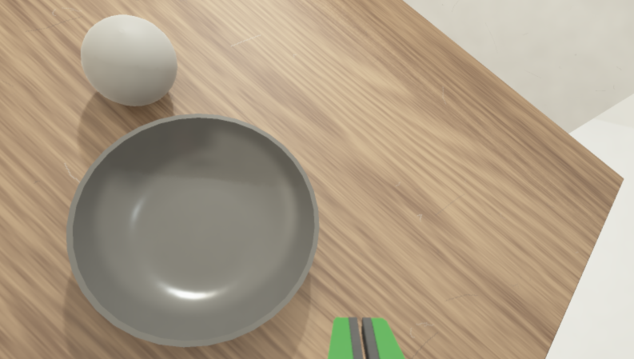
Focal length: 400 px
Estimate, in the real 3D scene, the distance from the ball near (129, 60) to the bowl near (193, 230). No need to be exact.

109mm

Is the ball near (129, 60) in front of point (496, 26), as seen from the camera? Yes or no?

yes

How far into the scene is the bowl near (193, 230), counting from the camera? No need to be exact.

252mm

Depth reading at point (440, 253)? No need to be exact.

289mm

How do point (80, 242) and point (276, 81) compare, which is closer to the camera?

point (80, 242)

